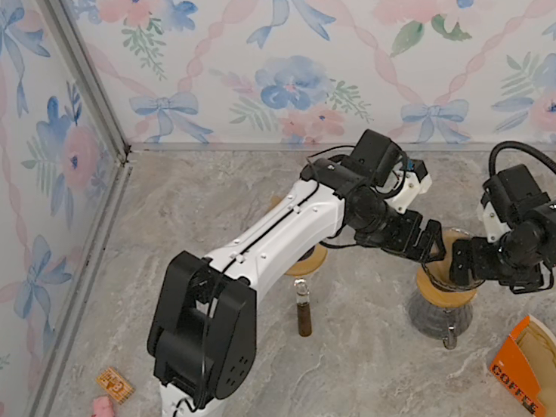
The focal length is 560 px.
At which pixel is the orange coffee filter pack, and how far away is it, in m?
(532, 367), 0.865 m
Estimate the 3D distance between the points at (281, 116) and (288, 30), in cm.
21.3
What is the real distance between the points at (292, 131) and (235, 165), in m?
0.147
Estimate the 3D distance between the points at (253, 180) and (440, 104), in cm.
43.1
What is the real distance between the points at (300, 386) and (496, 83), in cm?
71.0
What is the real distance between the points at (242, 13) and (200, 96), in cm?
22.0
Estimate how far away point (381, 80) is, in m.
1.161
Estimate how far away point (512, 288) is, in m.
0.790
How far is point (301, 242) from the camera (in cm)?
61.0
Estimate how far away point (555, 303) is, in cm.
100.5
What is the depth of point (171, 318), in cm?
54.2
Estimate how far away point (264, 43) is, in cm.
108.9
